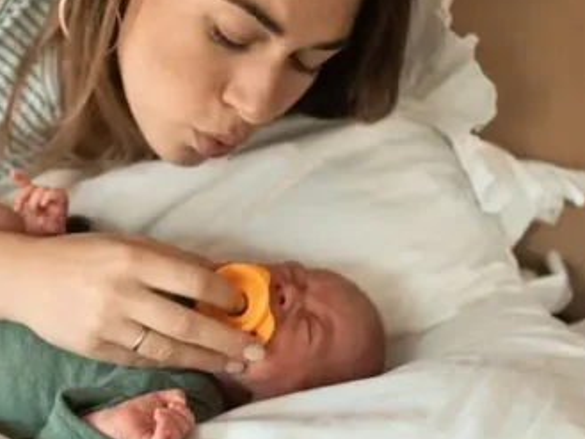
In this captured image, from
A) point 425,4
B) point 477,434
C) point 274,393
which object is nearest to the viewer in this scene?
point 477,434

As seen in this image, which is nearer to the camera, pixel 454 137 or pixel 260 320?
pixel 260 320

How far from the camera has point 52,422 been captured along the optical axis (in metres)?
0.99

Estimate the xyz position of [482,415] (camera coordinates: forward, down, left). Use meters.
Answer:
(0.97, 0.15, -0.14)

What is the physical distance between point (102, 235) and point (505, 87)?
1.72 ft

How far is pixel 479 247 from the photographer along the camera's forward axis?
1.27 metres

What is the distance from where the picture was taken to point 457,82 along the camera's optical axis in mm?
1326

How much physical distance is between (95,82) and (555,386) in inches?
19.4

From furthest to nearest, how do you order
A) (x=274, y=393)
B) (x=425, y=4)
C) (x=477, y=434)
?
(x=425, y=4)
(x=274, y=393)
(x=477, y=434)

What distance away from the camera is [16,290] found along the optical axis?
1023 mm

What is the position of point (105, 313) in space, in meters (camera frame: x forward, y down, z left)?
(0.98, 0.07, 0.15)

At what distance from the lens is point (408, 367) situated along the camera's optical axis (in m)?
1.06

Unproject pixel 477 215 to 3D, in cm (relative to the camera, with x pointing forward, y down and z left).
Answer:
(129, 0, -19)

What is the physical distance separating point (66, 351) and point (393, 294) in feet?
1.09

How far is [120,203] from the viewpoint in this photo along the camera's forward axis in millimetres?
1240

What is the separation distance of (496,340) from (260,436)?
297 millimetres

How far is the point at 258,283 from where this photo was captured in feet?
3.48

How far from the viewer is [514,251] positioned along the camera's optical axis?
138 cm

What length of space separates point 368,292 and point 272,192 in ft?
0.46

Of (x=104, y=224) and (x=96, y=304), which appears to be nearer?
(x=96, y=304)

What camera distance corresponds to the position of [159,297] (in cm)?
98

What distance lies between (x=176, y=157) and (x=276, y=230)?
0.41 feet

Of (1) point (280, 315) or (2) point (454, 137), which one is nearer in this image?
(1) point (280, 315)
